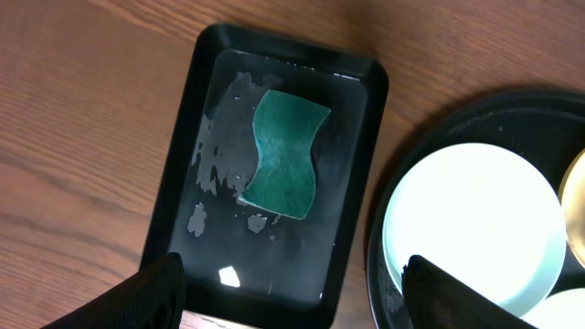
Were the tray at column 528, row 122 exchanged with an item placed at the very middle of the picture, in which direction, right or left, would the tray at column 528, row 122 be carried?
left
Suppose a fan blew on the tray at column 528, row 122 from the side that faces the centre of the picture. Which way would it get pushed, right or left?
right
